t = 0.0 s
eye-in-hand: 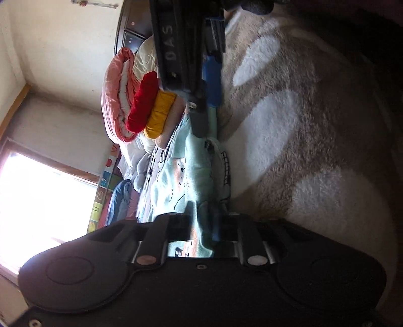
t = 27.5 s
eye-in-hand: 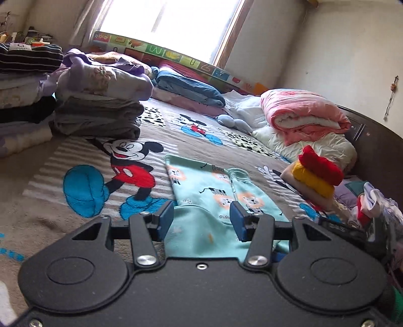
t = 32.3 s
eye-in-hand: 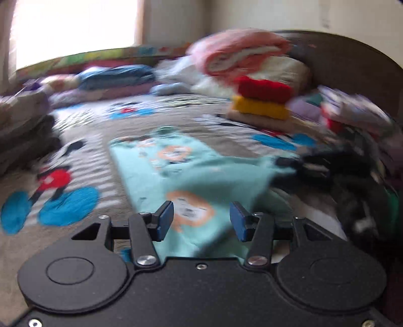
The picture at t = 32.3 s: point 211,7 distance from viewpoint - 157.2cm
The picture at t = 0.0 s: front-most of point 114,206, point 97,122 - point 114,206
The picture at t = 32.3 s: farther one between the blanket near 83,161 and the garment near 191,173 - the blanket
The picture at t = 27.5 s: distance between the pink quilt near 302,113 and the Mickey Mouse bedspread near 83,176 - 111.6cm
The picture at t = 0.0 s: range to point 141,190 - 113.0cm
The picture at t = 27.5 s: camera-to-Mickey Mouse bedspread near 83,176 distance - 27.0cm
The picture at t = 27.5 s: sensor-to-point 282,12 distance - 150.4cm
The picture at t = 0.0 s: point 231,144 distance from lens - 17.9cm
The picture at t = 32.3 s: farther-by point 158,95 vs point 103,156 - 70.7cm
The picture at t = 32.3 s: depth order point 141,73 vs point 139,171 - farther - point 141,73
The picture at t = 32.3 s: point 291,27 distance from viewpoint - 101.5cm
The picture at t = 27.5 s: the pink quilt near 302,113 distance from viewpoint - 98.3cm
